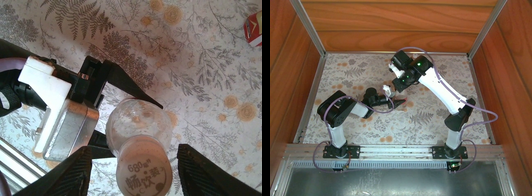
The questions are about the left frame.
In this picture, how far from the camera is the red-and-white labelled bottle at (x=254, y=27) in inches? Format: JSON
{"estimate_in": 11.6}
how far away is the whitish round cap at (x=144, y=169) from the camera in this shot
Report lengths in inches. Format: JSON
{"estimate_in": 3.8}
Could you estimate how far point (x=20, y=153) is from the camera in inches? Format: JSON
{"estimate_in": 13.9}
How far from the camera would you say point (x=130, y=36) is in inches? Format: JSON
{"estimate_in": 12.9}
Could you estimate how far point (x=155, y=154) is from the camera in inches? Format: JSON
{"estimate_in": 3.9}
